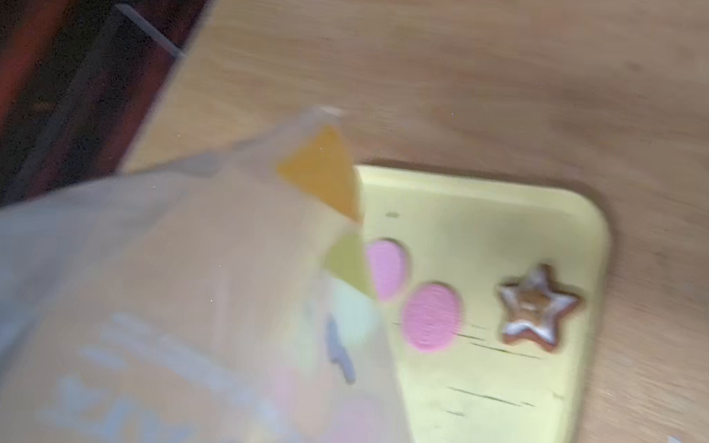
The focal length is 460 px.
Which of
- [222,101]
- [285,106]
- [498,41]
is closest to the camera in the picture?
[498,41]

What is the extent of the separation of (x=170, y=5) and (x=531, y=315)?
0.546 meters

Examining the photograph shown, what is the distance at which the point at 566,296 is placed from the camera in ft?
0.837

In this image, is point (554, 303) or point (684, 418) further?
point (554, 303)

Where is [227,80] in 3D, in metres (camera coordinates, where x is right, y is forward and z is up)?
(-0.119, 0.507, 0.128)

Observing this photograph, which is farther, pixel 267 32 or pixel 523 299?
pixel 267 32

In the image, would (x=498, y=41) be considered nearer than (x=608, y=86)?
No

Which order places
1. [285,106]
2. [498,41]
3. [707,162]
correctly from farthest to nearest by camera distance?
[285,106] → [498,41] → [707,162]

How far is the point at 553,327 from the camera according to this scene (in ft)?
0.834

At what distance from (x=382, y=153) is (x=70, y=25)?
377mm

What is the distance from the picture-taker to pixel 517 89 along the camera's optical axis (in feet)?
1.087

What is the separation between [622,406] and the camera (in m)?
0.223

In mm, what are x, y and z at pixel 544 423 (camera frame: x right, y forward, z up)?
(109, 239, -107)

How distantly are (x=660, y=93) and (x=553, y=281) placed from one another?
0.443 ft

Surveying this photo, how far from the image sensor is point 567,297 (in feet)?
0.834

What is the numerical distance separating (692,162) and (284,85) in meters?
0.347

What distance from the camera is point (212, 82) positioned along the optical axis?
0.517 m

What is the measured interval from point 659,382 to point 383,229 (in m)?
0.203

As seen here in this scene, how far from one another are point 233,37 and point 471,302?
382mm

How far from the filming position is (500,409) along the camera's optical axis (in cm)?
25.5

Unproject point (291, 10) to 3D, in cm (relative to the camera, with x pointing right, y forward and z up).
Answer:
(-5.5, 49.8, 19.2)

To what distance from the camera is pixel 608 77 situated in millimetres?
298

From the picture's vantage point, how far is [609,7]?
1.045 feet
